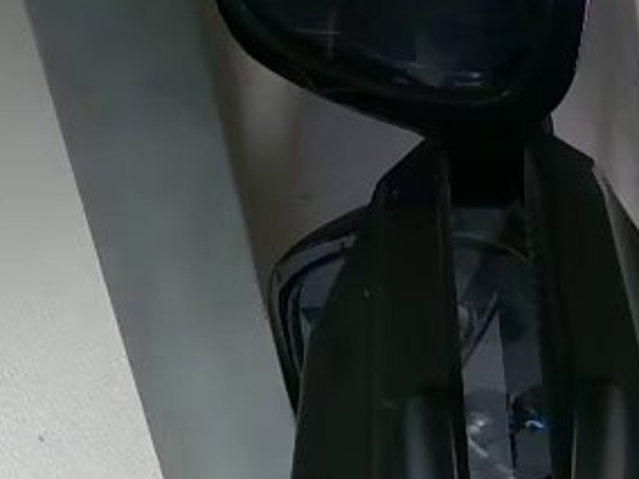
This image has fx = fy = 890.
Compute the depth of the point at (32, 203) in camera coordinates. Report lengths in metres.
0.157
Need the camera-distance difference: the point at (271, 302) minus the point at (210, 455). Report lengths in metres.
-0.026
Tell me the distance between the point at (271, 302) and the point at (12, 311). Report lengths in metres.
0.044
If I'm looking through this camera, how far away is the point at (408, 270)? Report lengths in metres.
0.102
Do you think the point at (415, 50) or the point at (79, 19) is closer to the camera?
point at (415, 50)
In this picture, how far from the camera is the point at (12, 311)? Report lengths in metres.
0.161
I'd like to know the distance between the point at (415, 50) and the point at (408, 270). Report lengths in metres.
0.033
